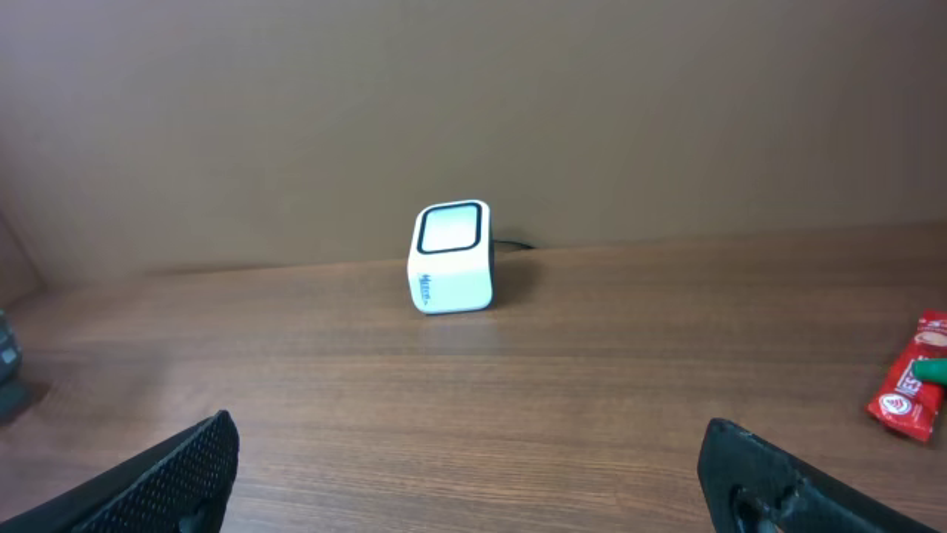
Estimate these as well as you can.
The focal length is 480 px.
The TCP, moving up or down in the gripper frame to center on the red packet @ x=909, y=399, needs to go 131 millimetres down.
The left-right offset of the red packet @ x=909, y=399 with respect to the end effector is 278 millimetres right.
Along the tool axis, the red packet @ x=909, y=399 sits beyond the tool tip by 170 millimetres.
